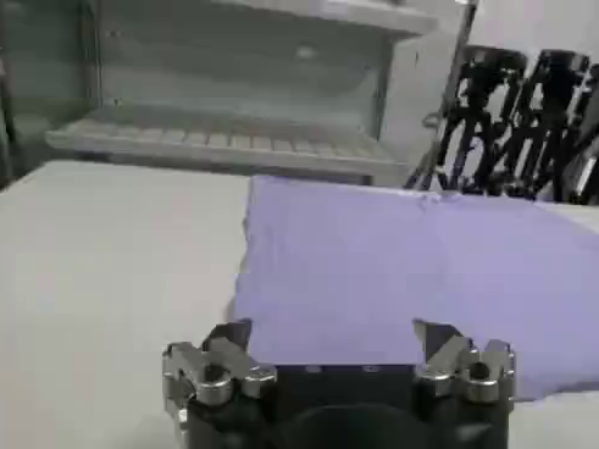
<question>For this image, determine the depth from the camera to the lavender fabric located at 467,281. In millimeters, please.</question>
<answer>443 millimeters</answer>
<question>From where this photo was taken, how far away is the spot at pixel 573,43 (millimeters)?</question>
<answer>1635 millimeters</answer>
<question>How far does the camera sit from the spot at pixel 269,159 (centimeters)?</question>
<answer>105.0 centimeters</answer>
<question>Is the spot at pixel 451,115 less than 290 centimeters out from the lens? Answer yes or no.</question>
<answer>Yes</answer>
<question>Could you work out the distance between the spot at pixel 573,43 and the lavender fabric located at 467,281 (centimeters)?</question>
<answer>172.7 centimeters</answer>
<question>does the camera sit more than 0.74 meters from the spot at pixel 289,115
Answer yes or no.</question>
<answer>Yes</answer>
